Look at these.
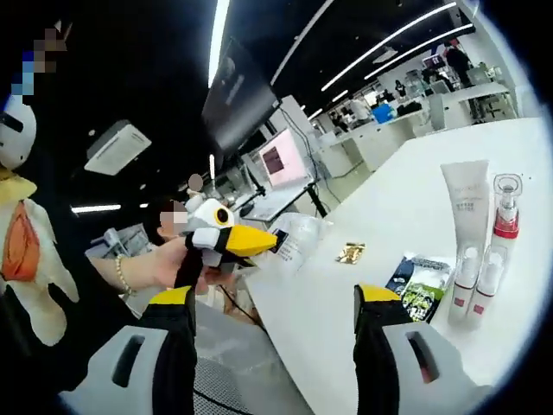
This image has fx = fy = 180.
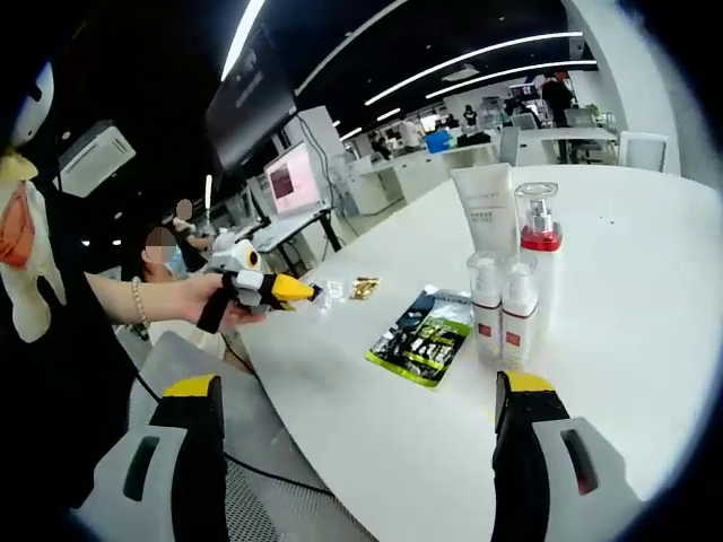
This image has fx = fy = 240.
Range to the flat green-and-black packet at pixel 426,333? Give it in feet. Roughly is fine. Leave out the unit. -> 1
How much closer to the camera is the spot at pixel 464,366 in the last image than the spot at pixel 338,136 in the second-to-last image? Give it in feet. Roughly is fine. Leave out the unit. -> 12
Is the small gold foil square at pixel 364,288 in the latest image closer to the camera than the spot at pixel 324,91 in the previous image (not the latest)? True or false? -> True
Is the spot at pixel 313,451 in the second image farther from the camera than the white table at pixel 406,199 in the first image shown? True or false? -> False
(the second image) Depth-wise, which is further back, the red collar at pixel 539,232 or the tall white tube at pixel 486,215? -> tall white tube
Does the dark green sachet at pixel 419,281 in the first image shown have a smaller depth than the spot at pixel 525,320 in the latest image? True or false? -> False
